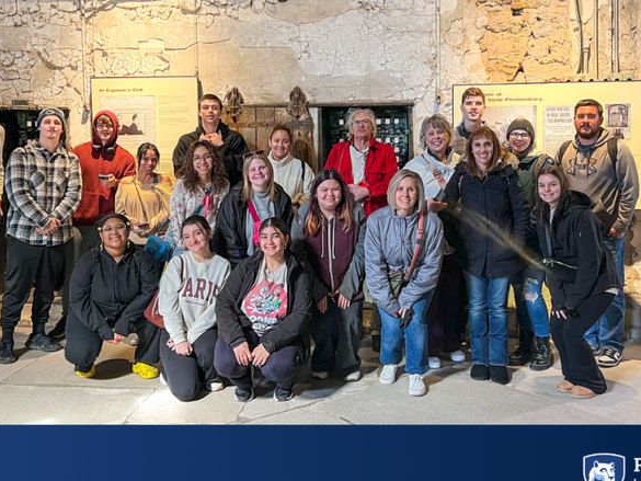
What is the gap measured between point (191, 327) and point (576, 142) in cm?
307

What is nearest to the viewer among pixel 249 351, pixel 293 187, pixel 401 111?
pixel 249 351

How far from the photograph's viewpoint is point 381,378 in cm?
479

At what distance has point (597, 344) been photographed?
5.35 m

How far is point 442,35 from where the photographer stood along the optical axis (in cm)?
618

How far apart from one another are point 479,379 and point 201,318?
1.88 meters

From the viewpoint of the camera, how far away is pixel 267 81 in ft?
20.9

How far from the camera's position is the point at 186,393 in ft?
14.6

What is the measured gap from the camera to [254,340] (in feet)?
14.7

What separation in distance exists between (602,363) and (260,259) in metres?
2.55

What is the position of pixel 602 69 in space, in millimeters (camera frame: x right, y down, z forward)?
(2344, -1423, 6015)

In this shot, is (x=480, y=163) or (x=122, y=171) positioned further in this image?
(x=122, y=171)

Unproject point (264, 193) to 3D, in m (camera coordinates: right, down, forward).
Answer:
(-0.38, -0.32, 4.87)

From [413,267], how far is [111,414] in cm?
206

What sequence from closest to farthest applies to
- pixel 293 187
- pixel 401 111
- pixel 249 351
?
pixel 249 351, pixel 293 187, pixel 401 111

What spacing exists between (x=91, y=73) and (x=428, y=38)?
3.00 metres

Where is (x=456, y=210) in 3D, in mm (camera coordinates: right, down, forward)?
(947, -206, 5042)

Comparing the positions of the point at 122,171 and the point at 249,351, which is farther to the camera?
the point at 122,171

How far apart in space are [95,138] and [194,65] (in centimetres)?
112

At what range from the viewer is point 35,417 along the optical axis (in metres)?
4.25

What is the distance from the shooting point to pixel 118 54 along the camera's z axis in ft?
21.2

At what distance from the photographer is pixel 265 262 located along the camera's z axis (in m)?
4.55

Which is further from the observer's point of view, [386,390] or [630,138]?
[630,138]
